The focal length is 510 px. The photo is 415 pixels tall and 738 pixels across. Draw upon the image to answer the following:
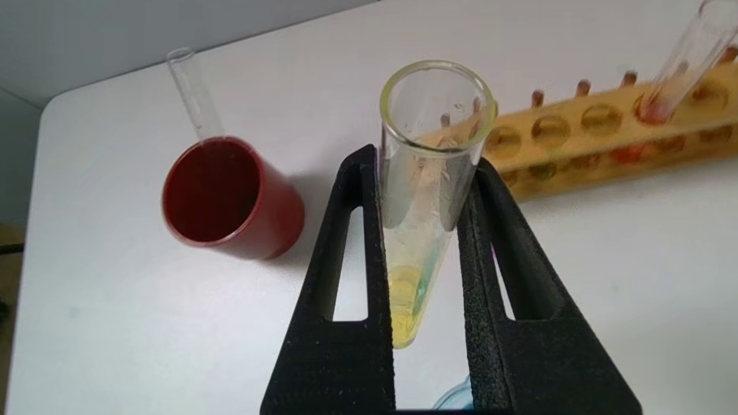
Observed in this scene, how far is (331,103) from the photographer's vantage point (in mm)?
462

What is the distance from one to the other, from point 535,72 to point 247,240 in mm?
268

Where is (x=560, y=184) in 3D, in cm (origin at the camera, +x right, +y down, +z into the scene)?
(14.3, -1.7, 37.6)

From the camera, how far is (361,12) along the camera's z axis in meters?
0.480

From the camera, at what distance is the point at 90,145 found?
0.528 metres

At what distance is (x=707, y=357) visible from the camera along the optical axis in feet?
1.084

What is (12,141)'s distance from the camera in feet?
2.164

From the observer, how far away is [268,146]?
1.533 ft

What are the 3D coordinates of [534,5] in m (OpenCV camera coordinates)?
(0.145, -0.177, 0.433)

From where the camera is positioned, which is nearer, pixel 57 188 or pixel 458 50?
pixel 458 50

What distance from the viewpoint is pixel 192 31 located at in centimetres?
48.8

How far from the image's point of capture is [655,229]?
35.9 cm

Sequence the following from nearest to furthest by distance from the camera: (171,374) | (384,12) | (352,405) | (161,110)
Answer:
(352,405) < (171,374) < (384,12) < (161,110)

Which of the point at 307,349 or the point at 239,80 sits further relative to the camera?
the point at 239,80

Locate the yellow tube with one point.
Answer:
(427,177)

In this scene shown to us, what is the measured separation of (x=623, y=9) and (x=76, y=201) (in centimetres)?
53.9

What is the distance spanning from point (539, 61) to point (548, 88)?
2.6cm

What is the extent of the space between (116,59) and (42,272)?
224 millimetres
